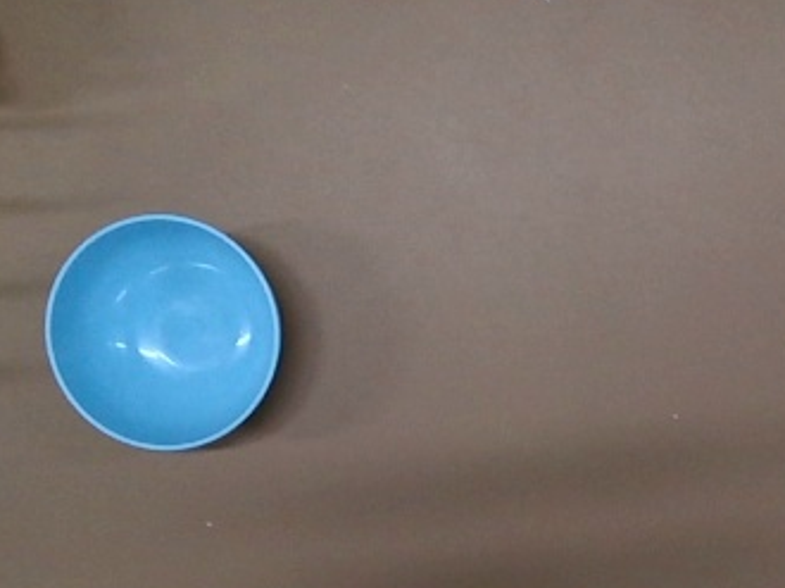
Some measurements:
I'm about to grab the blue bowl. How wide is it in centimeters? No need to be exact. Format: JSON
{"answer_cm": 13}
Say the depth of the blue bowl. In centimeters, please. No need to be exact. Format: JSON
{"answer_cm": 56}
